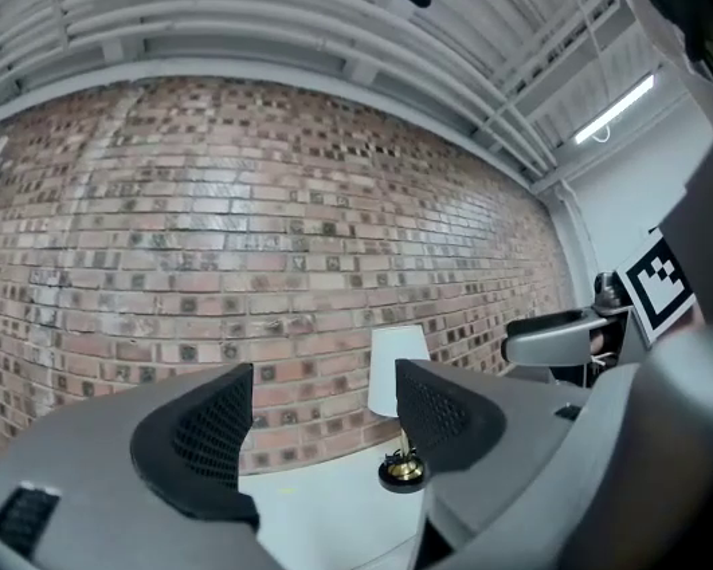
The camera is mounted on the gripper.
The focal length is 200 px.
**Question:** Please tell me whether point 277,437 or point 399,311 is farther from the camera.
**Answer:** Point 399,311 is further.

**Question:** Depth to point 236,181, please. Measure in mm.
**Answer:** Maybe 527 millimetres.

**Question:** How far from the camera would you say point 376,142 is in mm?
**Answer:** I'd estimate 886 millimetres.

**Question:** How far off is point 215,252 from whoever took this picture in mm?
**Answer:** Point 215,252 sits about 465 millimetres away.

